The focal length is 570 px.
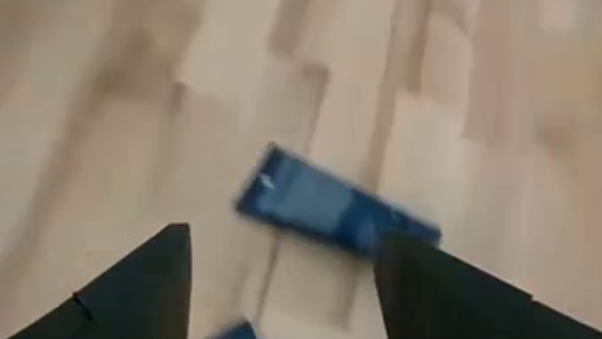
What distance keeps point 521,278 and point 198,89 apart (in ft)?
0.683

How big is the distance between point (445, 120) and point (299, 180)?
109 mm

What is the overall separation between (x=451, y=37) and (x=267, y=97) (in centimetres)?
13.8

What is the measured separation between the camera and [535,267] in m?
0.328

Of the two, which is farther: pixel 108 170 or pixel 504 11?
pixel 504 11

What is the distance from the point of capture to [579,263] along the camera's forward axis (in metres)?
0.335

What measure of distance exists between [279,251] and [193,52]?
0.137 meters

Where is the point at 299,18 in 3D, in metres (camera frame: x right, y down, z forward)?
(-0.002, -0.100, 0.379)

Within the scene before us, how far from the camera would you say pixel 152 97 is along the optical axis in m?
0.329

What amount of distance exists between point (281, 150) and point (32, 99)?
0.481 feet

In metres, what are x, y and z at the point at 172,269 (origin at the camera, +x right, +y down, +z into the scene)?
(-0.019, 0.015, 0.084)

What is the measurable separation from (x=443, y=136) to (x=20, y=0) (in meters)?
0.278

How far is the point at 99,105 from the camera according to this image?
12.59 inches

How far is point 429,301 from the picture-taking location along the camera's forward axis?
0.282 feet

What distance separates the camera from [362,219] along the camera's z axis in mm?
294

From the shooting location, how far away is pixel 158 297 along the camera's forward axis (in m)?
0.076

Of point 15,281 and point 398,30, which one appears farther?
point 398,30

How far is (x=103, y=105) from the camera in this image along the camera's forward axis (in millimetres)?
320

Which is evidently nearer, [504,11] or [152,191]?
[152,191]

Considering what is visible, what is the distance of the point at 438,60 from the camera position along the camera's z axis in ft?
1.260

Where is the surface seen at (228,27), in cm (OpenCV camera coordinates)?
(-4.7, -9.2, 36.4)
